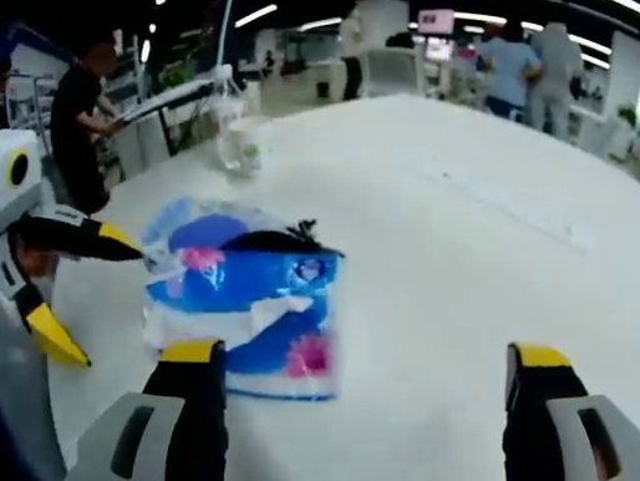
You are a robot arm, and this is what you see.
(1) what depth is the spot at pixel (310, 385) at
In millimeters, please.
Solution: 156 millimeters
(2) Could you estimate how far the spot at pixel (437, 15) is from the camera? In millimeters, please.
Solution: 2084 millimeters
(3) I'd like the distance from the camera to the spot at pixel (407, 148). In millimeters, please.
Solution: 435 millimeters
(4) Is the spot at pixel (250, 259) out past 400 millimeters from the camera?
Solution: no
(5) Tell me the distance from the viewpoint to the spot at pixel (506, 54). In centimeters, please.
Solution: 141.3 centimeters
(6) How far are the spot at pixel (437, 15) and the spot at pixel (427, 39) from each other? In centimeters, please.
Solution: 39.3 centimeters
